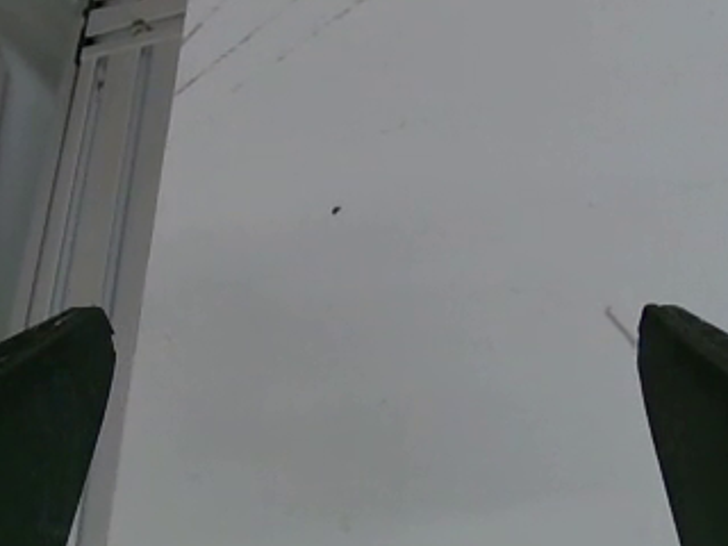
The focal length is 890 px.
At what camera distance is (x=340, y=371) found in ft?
1.186

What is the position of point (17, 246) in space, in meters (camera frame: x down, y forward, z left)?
(-0.016, 0.536, 0.206)

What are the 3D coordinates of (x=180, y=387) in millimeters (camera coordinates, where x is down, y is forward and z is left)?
(48, 383, 77)

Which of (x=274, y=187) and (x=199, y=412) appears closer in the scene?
(x=199, y=412)

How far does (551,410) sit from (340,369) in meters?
0.087

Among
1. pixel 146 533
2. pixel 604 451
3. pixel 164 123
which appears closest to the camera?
pixel 604 451

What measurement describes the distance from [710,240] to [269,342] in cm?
18.2

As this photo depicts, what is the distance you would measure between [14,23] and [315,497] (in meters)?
0.410

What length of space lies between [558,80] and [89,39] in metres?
0.297

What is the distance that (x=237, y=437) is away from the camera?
14.34 inches

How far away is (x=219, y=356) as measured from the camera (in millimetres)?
384

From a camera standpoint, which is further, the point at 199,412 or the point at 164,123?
the point at 164,123

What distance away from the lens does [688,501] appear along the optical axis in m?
0.125

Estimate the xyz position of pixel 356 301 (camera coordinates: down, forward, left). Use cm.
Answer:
(1.1, 37.3, 0.3)

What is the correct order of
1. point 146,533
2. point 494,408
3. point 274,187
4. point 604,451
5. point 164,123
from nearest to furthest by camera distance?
point 604,451, point 494,408, point 146,533, point 274,187, point 164,123

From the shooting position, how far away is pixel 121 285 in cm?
43.3

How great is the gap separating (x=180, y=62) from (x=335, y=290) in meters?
0.173

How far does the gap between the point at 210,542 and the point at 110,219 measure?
183mm

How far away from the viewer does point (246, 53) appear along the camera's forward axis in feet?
1.507

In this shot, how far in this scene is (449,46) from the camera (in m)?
0.416

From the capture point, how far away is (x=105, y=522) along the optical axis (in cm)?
38.3

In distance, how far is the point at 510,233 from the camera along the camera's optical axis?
14.26 inches

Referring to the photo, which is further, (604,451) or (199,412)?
(199,412)
